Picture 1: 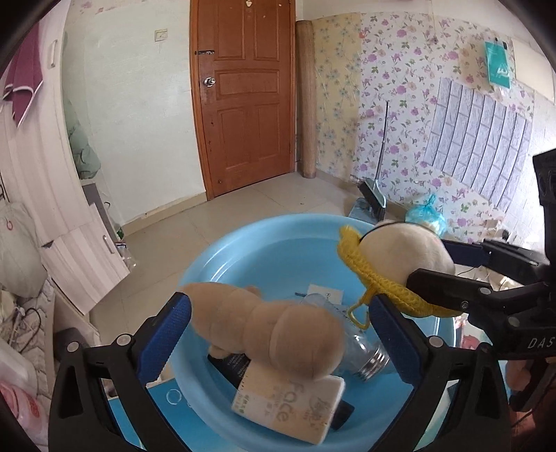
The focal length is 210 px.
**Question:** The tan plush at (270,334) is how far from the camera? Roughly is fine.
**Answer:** Roughly 11cm.

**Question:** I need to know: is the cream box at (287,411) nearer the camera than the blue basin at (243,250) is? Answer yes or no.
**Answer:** Yes.

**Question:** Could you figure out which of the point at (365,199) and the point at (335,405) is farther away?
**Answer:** The point at (365,199).

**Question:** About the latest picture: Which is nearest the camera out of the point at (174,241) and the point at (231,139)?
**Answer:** The point at (174,241).

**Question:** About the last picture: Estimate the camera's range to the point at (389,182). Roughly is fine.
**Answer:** Roughly 136cm.

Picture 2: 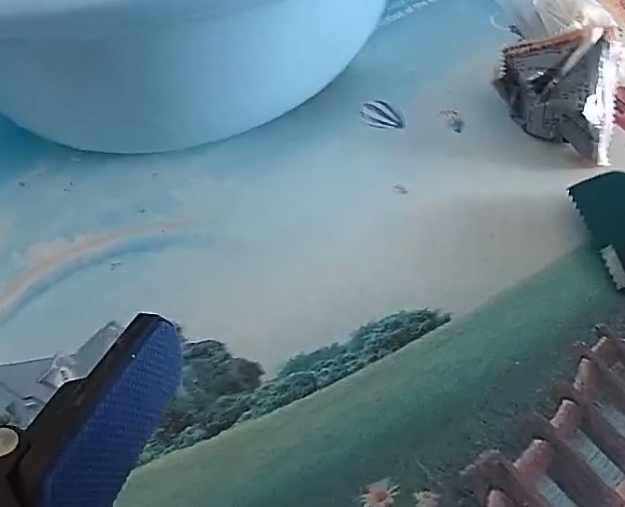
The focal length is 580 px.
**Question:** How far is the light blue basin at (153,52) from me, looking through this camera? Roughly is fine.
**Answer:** Roughly 14cm.

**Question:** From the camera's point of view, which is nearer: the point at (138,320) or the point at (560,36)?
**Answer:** The point at (138,320).

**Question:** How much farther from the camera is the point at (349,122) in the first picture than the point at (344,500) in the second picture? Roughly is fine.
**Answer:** 125cm.

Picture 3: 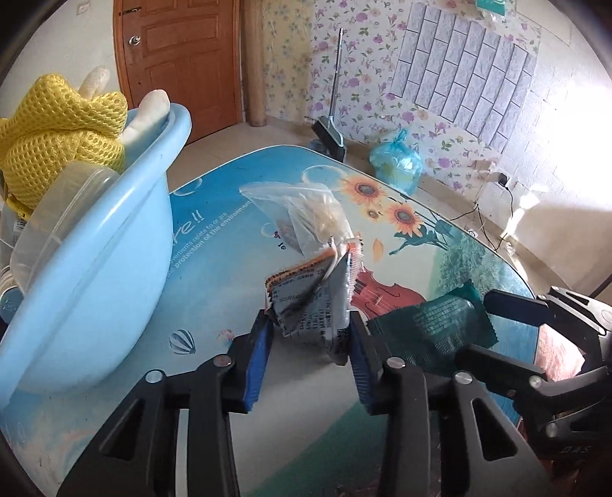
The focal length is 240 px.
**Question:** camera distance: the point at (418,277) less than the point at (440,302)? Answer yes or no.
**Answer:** No.

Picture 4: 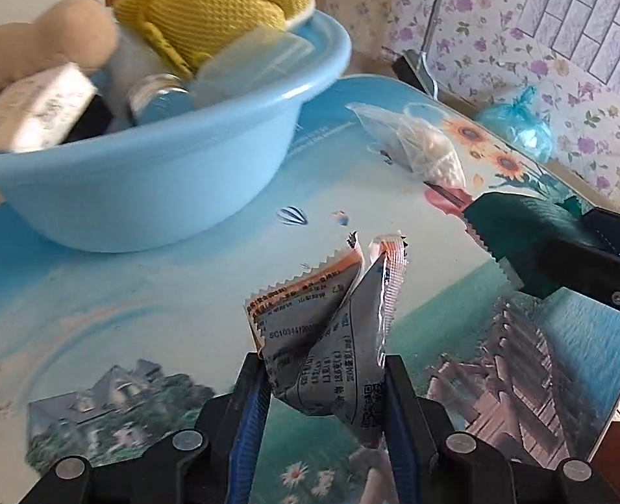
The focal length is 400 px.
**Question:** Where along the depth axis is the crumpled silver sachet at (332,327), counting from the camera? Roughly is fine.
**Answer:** Roughly 11cm.

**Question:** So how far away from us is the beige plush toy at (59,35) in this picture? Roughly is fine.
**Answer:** Roughly 13cm.

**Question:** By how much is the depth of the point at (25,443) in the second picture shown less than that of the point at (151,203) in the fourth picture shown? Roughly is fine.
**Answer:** 8cm.

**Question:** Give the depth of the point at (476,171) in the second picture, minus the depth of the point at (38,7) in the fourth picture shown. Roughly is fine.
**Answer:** -78cm.

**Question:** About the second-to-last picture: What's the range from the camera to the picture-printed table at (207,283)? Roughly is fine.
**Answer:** Roughly 14cm.

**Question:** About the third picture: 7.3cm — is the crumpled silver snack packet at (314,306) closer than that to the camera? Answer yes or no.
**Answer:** No.

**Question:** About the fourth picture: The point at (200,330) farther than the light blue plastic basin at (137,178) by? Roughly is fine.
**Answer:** Roughly 4cm.

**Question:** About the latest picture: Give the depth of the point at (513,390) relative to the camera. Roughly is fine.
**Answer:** Roughly 17cm.

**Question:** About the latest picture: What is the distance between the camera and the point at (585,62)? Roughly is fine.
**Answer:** Roughly 95cm.

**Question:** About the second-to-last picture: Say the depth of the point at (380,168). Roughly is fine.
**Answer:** Roughly 108cm.

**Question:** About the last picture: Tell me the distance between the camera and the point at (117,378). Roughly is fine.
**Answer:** Roughly 16cm.

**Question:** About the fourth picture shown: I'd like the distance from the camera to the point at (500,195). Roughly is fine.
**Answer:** Roughly 15cm.

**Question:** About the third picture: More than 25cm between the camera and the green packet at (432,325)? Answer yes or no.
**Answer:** No.

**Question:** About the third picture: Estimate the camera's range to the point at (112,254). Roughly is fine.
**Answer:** Roughly 7cm.

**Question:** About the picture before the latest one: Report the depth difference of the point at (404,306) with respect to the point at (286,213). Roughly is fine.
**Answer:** Roughly -3cm.

